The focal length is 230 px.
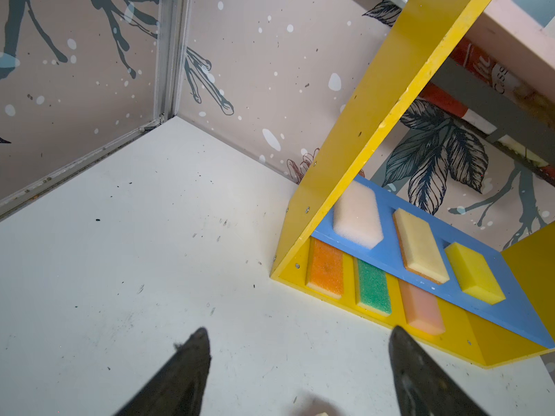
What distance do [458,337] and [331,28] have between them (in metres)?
0.666

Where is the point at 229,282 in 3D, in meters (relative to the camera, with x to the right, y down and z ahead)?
(-0.076, 0.112, 0.388)

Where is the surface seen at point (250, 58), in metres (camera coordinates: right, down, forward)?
(-0.056, -0.313, 0.522)

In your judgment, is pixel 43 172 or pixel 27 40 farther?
pixel 43 172

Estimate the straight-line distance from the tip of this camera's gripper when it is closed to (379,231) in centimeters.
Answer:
28.1

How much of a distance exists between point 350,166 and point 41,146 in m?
0.481

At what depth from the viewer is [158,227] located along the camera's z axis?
1.321 feet

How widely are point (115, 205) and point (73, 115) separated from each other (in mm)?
171

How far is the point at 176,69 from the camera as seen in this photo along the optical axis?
0.568m

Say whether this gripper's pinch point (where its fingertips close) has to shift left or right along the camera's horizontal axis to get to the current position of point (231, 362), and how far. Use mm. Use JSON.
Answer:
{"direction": "left", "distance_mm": 67}

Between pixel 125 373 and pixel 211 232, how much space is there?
0.685 feet

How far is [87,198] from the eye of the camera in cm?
39.0

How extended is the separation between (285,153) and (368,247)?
368 mm

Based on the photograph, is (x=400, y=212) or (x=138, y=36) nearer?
(x=400, y=212)

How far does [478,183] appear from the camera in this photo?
0.540 m

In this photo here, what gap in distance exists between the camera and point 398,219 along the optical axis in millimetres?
406

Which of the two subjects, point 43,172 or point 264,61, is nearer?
point 43,172

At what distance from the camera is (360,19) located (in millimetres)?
427

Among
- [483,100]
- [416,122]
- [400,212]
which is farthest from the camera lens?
[416,122]

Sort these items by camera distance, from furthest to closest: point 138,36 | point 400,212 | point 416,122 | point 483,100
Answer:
point 416,122 → point 138,36 → point 400,212 → point 483,100

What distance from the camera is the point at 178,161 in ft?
1.676

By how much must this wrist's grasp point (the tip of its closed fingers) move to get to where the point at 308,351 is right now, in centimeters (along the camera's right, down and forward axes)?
(4.2, 15.9, 27.0)

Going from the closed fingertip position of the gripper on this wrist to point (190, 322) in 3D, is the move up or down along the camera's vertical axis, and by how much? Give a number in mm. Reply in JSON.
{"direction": "down", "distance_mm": 96}

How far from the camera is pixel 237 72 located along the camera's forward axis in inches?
21.59

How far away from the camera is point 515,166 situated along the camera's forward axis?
1.620 ft

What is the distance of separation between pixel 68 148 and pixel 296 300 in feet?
1.572

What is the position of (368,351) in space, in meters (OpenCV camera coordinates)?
(0.162, 0.235, 0.402)
